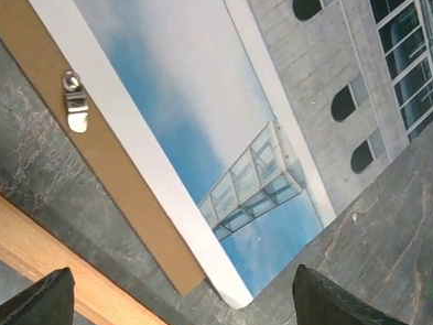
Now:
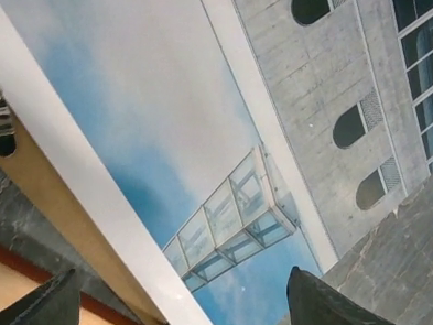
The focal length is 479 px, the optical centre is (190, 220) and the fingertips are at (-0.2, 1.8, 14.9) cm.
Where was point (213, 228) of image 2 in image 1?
[237, 188]
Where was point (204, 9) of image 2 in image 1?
[227, 9]
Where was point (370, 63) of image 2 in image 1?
[356, 50]
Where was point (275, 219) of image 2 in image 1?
[286, 182]
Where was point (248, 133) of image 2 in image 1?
[264, 110]
